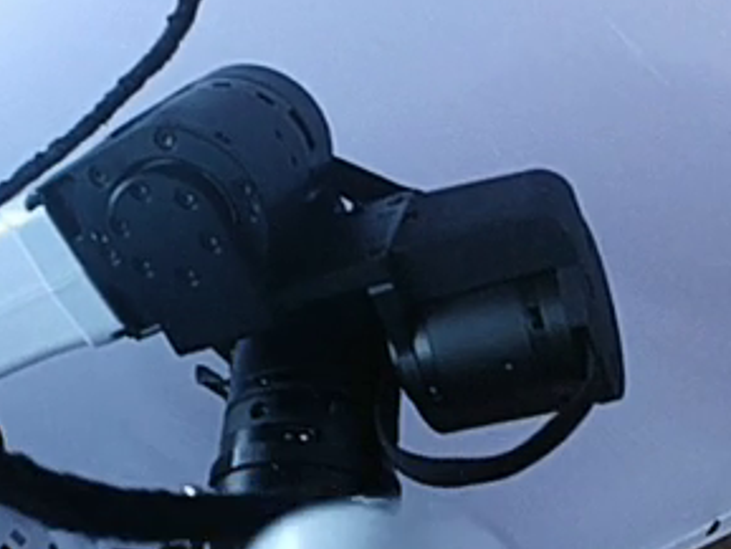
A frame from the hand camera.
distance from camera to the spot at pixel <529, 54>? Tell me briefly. It's about 50.9 cm away.
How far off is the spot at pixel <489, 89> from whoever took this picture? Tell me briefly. 51.8 cm, roughly.
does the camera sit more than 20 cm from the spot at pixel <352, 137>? yes
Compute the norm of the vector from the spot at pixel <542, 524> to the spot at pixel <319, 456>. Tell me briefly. Straight line: 44.1 cm.
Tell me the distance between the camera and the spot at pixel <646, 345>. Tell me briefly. Somewhere near 57.0 cm.
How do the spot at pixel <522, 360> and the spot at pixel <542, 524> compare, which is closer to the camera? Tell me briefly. the spot at pixel <522, 360>
